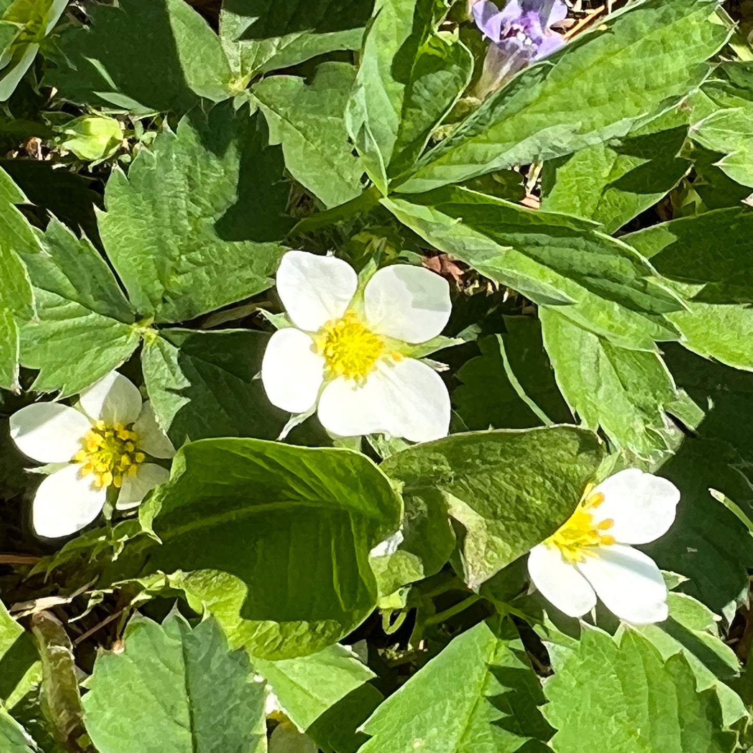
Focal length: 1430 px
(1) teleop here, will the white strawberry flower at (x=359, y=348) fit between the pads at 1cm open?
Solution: No.
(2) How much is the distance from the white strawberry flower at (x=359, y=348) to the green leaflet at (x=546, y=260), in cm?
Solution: It's about 2.1cm.
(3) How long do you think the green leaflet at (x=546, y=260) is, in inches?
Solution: Best guess, 1.3in.
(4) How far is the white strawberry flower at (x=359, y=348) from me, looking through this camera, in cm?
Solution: Maybe 14.6cm.
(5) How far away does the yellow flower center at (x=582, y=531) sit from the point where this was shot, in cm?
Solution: 15.5cm or so.
